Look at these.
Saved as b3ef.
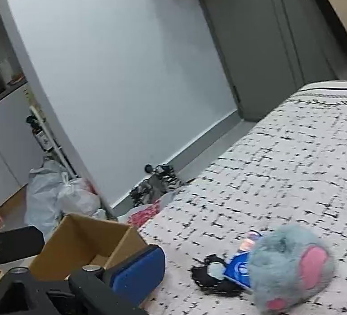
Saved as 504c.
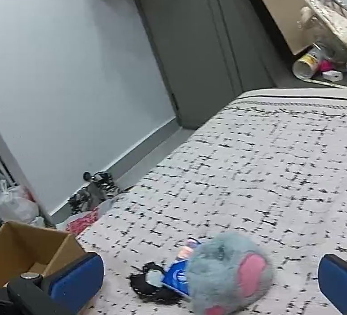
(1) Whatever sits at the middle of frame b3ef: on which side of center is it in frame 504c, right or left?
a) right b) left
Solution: b
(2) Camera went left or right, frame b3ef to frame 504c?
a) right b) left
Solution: a
